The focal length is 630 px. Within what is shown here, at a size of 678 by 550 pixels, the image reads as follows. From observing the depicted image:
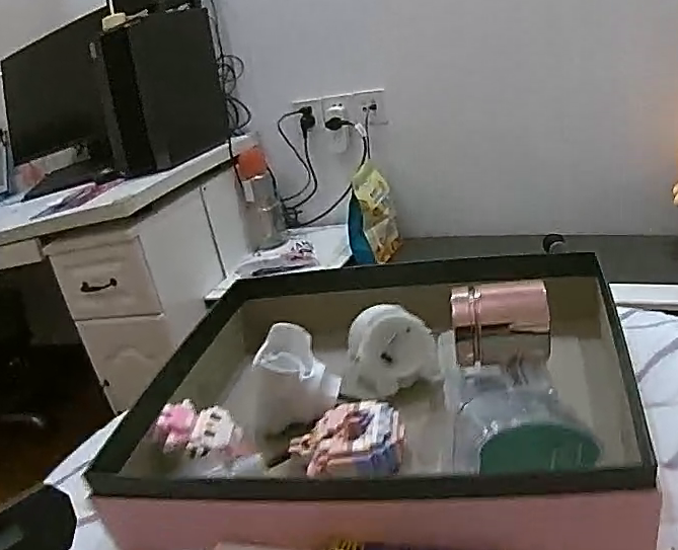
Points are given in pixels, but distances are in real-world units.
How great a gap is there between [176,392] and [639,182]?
49.90 inches

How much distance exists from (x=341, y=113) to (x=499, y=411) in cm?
135.8

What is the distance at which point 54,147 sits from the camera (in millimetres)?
1747

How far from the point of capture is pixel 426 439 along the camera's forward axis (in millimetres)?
349

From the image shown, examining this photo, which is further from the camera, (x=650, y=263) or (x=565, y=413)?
(x=650, y=263)

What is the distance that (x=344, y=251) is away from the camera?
4.888 feet

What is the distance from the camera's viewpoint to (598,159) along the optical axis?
1.356m

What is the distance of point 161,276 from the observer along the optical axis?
132.3cm

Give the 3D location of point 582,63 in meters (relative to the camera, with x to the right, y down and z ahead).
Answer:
(0.517, -0.498, 1.286)

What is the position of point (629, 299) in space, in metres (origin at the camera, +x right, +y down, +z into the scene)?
(0.539, 0.035, 1.081)

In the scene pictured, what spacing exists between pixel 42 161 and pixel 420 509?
207.9 centimetres

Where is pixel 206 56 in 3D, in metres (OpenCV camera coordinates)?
(-0.355, -0.558, 1.507)

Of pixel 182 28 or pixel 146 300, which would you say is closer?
pixel 146 300

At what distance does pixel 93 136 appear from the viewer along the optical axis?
167.7cm

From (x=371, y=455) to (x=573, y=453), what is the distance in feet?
0.349

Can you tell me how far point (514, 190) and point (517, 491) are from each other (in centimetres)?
131.5

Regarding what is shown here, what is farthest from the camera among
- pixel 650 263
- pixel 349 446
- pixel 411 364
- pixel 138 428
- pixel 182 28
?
pixel 182 28

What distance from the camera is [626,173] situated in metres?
1.338

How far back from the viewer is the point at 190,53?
1.457 m

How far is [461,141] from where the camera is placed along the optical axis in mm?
1470

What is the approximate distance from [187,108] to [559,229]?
3.131 feet

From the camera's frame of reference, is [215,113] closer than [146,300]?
No

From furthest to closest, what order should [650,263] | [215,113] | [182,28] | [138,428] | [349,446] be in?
[215,113] → [182,28] → [650,263] → [138,428] → [349,446]
